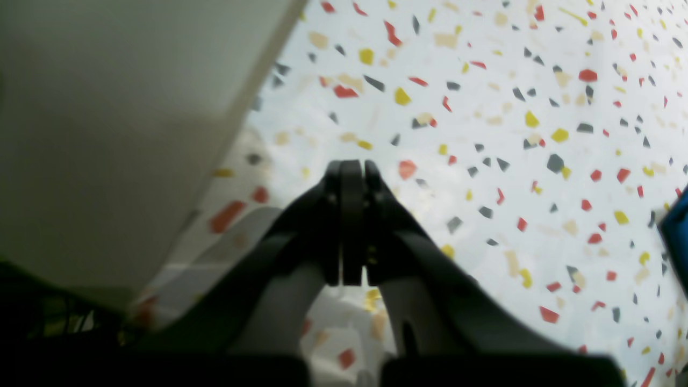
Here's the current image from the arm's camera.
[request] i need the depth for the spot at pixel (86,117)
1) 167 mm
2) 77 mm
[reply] 1) 167 mm
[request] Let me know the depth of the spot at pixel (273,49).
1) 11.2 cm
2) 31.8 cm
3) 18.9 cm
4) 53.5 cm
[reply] 3) 18.9 cm
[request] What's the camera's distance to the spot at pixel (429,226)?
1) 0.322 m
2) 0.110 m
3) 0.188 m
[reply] 3) 0.188 m
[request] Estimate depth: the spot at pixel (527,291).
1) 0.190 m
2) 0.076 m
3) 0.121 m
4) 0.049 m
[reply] 1) 0.190 m
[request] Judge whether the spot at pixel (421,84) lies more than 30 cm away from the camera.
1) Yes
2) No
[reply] 2) No
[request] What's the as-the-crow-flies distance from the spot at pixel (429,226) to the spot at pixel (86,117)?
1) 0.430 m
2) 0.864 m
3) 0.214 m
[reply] 3) 0.214 m
